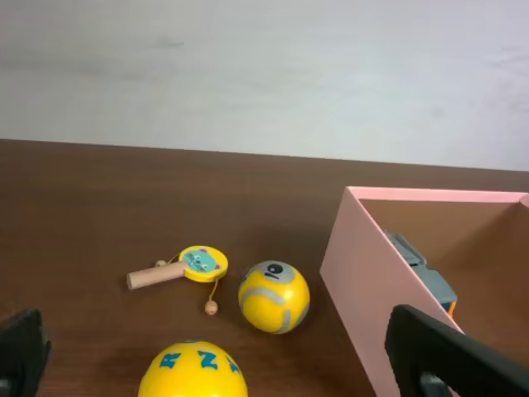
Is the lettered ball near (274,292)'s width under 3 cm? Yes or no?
no

